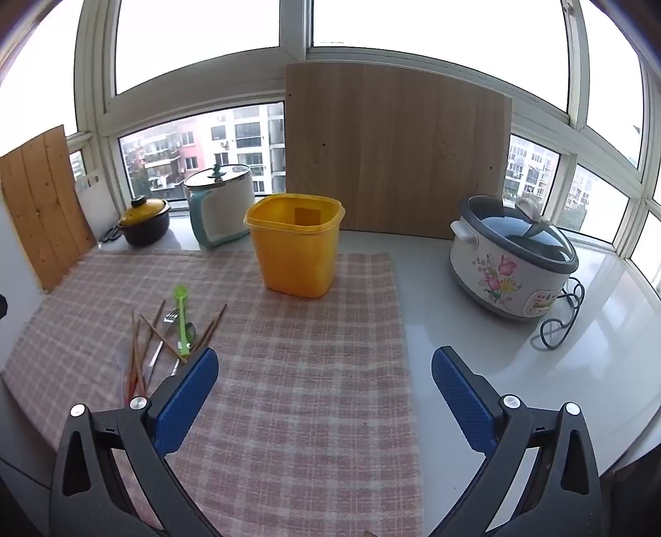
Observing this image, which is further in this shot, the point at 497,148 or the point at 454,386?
the point at 497,148

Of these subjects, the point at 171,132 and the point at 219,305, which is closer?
the point at 219,305

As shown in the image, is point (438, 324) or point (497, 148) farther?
point (497, 148)

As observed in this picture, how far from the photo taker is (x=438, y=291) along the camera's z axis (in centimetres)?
44.5

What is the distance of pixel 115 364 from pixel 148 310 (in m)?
0.130

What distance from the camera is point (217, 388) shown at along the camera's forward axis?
29.1 centimetres

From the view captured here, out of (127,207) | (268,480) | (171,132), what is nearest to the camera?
(268,480)

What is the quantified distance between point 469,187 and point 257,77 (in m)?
0.577

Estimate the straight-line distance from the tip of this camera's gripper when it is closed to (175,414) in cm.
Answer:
8.3

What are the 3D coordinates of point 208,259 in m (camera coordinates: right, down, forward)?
(-0.258, -0.034, 0.517)

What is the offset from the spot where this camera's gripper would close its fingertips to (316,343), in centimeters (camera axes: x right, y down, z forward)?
(-1.5, 6.3, 22.7)

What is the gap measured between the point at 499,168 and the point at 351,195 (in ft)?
1.285

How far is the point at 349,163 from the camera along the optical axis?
21.02 inches

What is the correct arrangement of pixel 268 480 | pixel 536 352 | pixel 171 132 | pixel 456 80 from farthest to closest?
pixel 171 132 > pixel 456 80 > pixel 536 352 > pixel 268 480

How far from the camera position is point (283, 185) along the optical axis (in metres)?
0.711

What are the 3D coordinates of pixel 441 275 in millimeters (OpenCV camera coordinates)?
(236, 1, 483)

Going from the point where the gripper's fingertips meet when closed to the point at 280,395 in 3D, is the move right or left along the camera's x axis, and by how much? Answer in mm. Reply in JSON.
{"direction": "left", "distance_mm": 58}

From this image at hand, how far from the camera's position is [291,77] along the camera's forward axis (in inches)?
17.26

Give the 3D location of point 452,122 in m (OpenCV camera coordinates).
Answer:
(0.288, -0.348, 0.451)

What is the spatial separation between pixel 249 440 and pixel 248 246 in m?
0.419

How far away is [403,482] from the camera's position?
19.7cm

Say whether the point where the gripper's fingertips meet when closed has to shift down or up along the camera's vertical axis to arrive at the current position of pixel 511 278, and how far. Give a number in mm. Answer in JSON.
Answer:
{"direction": "up", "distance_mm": 30}

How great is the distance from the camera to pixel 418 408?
0.273 m

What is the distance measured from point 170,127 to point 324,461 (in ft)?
2.939

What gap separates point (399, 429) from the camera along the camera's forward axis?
249mm

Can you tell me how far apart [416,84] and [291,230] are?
44.5 centimetres

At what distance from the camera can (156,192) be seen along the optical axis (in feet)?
2.386
